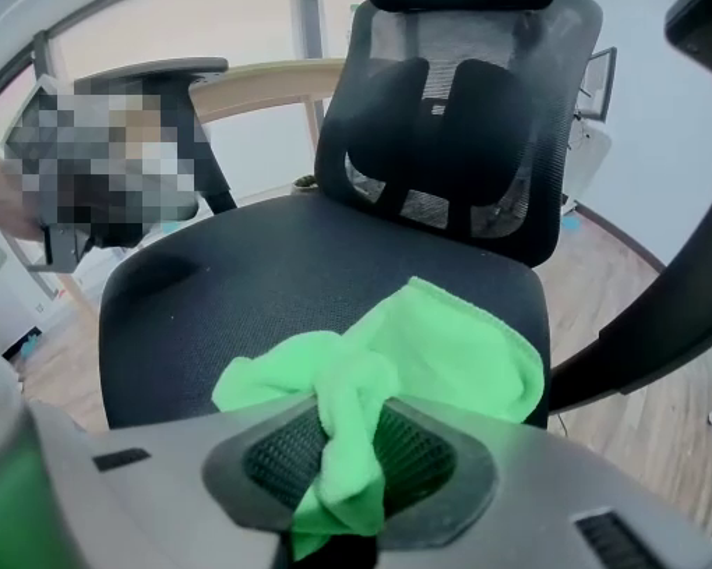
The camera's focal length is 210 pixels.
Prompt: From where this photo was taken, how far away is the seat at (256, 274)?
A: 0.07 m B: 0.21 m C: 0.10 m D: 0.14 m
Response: B: 0.21 m

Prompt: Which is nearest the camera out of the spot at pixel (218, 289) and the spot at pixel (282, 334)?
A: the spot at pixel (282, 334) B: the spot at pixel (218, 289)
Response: A: the spot at pixel (282, 334)

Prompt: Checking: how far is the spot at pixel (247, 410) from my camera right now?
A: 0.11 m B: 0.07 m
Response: B: 0.07 m

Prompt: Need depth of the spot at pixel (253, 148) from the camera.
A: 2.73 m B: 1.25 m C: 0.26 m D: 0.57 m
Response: B: 1.25 m

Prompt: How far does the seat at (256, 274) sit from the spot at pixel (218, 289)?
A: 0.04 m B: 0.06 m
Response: A: 0.04 m

